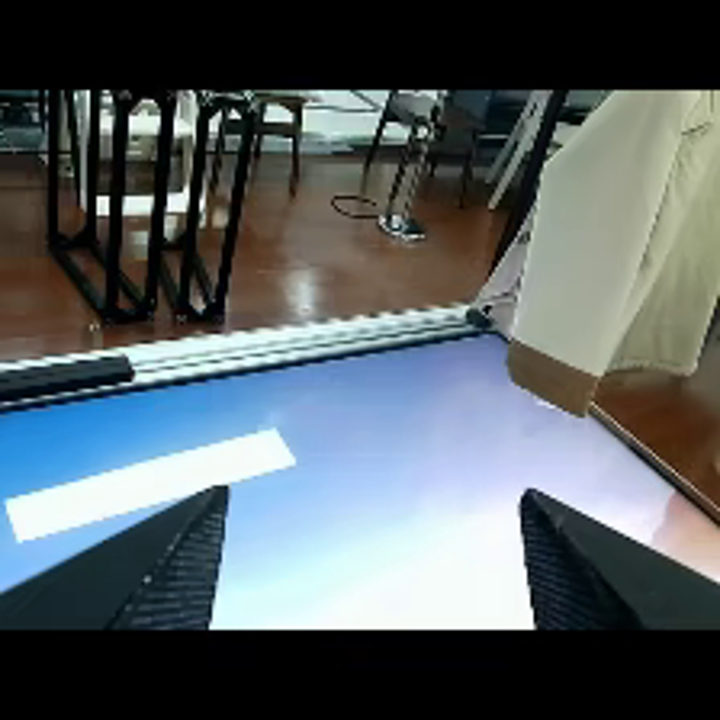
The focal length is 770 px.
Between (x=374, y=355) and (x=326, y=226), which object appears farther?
(x=326, y=226)

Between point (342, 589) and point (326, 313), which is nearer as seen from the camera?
point (342, 589)

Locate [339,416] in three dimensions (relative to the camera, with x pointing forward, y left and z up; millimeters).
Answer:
(1052, -4, -58)

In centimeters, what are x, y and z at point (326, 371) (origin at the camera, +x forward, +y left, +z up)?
(113.5, 1.5, 0.3)

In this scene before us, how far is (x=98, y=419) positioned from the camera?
944 millimetres

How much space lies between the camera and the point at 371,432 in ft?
3.40

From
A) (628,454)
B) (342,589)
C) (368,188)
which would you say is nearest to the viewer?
(342,589)

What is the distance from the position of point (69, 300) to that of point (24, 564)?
1.76 metres

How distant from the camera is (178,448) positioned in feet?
3.06

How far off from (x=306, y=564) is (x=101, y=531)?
0.713 feet

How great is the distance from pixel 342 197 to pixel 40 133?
1.33 m

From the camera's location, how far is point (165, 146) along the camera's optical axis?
209.6 cm

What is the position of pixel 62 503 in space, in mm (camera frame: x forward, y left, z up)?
(823, 292, -138)

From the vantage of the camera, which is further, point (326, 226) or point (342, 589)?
point (326, 226)

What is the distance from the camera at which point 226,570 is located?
79.1cm

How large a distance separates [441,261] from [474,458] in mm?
2284

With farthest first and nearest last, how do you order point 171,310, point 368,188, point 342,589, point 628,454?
point 368,188
point 171,310
point 628,454
point 342,589

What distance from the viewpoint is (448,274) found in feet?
10.32

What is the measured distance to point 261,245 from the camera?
2.99 m

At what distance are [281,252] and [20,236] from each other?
3.052ft

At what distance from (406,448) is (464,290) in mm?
2111

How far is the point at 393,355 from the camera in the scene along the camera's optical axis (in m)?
1.21

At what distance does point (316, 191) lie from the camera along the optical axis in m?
3.59
